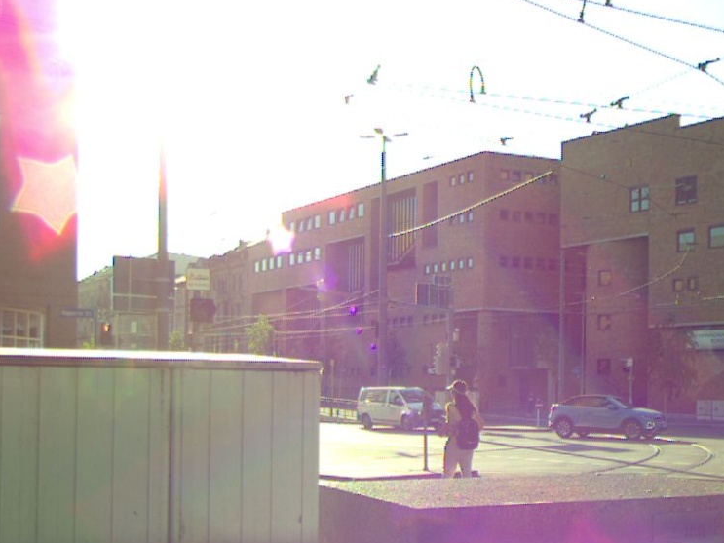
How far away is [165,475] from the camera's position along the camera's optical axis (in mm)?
16970

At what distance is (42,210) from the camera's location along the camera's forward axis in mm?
27888

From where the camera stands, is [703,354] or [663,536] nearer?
[663,536]

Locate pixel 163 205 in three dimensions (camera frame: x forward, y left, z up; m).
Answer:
(33.37, 6.77, 2.10)

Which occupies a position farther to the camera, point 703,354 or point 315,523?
point 703,354

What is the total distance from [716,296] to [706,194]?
696 centimetres

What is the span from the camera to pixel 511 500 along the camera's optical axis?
1284cm

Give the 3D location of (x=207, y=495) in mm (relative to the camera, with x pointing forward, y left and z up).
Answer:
(13342, 2175, -3037)

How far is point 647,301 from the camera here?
70.3 m

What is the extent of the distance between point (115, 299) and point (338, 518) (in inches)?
900

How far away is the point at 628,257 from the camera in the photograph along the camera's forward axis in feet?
241

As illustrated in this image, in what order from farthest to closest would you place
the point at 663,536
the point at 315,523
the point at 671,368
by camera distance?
the point at 671,368, the point at 315,523, the point at 663,536

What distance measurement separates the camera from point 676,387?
61530 millimetres

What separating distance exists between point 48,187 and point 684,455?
1869cm

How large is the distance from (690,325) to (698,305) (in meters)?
1.42

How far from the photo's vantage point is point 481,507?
1218 centimetres

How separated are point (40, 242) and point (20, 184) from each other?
161 cm

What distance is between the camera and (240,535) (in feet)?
31.9

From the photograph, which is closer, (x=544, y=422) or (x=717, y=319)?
(x=544, y=422)

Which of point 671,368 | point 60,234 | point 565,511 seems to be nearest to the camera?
point 565,511

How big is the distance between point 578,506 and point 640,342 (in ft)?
172

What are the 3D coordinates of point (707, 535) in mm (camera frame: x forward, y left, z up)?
(9852, -3677, -2685)

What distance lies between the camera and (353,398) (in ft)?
148
